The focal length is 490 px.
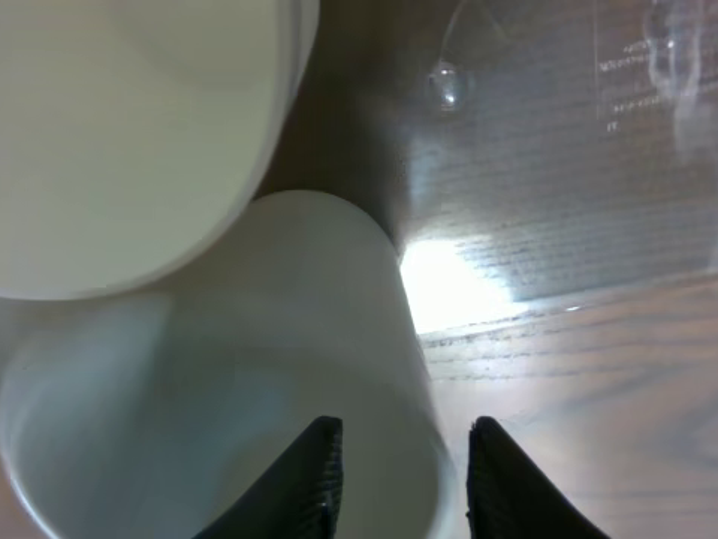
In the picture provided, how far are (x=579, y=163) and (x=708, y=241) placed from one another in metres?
0.05

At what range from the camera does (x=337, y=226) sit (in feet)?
0.47

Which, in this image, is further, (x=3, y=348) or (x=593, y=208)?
(x=3, y=348)

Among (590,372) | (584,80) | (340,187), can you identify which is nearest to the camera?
(584,80)

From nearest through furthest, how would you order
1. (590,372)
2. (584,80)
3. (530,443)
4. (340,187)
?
1. (584,80)
2. (340,187)
3. (590,372)
4. (530,443)

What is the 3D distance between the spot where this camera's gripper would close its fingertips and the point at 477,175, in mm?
82

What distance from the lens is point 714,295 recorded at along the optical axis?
154 mm

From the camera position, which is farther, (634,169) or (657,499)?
(657,499)

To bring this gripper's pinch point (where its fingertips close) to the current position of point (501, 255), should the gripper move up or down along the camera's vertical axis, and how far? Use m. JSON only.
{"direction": "up", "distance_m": 0.038}

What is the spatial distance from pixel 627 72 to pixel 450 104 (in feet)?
0.16

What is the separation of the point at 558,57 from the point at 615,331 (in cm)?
9.6

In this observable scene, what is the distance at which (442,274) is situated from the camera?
159 millimetres

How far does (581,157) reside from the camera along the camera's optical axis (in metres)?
0.14

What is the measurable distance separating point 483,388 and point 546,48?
119mm

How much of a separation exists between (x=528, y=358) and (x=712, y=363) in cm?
6.9

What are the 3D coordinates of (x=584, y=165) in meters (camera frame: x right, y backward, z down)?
(0.066, -0.137, -0.030)

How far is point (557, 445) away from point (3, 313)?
0.713ft

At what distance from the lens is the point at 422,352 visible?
0.18 meters

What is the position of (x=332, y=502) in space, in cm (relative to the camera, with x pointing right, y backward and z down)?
(-0.5, -8.9, 4.2)

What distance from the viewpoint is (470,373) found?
17.9 cm

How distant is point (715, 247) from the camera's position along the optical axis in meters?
0.14

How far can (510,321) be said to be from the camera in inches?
6.53

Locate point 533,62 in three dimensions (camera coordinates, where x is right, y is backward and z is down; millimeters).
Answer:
(46, -125, -55)

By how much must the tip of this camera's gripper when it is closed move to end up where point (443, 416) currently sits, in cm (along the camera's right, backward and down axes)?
(2.7, -9.6, 2.5)

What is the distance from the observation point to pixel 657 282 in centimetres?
15.3

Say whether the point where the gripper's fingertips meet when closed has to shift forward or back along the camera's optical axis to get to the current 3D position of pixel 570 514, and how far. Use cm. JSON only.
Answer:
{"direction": "back", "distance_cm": 3.8}

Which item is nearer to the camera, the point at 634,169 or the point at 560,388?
the point at 634,169
